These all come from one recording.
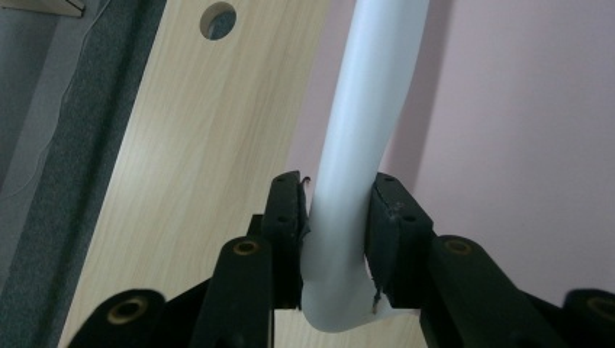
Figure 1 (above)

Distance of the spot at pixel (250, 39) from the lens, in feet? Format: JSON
{"value_ft": 1.2}

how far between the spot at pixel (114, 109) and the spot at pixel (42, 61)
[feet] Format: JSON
{"value_ft": 1.6}

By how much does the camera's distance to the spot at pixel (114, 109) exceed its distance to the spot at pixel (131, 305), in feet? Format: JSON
{"value_ft": 3.9}

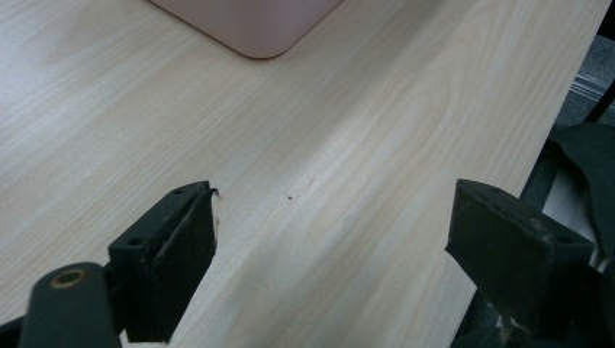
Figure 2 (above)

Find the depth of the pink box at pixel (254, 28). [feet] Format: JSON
{"value_ft": 0.5}

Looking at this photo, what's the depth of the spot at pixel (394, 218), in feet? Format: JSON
{"value_ft": 0.4}

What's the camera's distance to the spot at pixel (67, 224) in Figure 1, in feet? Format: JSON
{"value_ft": 4.0}

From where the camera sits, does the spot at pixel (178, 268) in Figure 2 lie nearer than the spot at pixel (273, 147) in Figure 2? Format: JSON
{"value": true}

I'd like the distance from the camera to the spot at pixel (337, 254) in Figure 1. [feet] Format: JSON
{"value_ft": 0.3}

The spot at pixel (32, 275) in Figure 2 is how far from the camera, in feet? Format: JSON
{"value_ft": 0.4}

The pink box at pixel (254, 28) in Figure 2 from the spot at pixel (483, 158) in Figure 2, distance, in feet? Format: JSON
{"value_ft": 0.4}

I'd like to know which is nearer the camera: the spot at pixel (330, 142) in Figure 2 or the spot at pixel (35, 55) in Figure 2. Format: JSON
{"value": "spot at pixel (330, 142) in Figure 2"}

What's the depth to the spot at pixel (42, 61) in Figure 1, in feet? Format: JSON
{"value_ft": 4.5}

